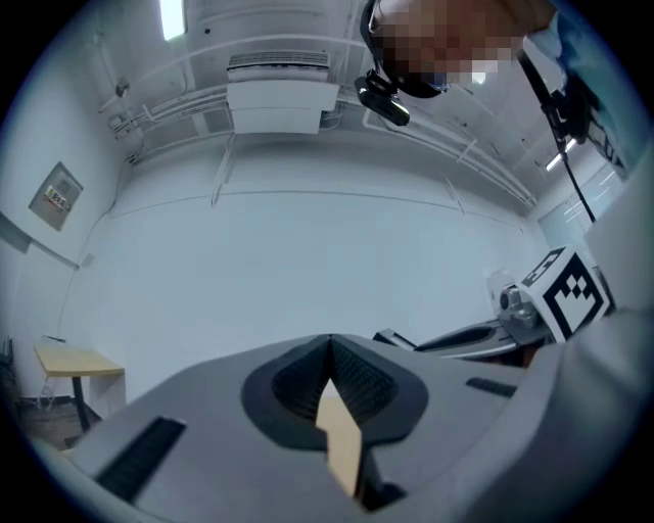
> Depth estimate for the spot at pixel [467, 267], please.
1038 mm.
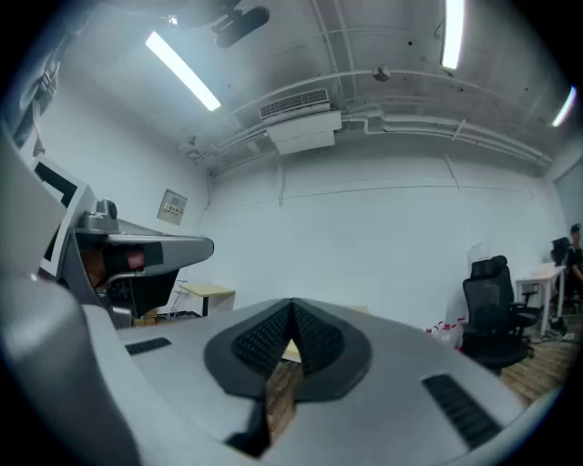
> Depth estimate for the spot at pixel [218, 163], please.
2129 mm.
